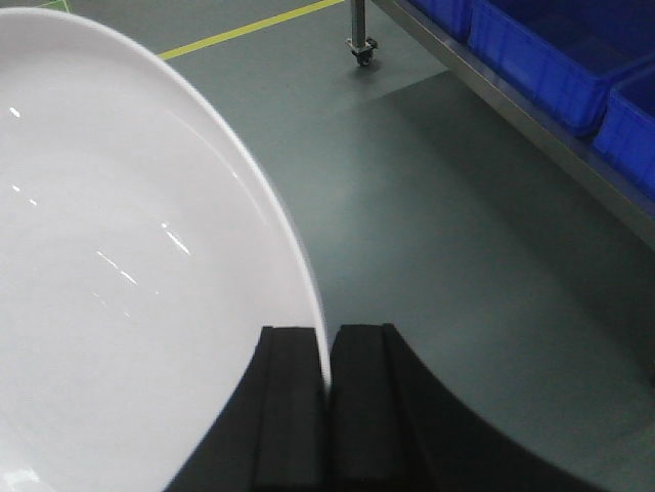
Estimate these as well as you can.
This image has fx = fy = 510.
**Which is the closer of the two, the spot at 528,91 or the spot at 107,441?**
The spot at 107,441

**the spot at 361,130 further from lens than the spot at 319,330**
Yes

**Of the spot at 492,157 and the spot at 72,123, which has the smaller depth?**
The spot at 72,123

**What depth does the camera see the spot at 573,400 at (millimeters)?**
Approximately 1168 millimeters

